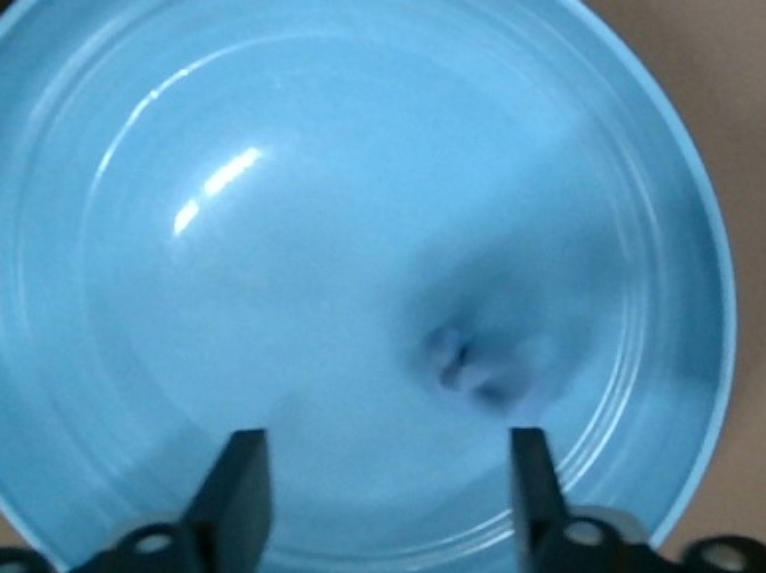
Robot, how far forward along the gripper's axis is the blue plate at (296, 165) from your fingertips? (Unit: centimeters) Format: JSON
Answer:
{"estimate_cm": 3.6}
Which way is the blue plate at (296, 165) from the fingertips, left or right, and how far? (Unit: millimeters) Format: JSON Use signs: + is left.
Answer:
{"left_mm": 24}
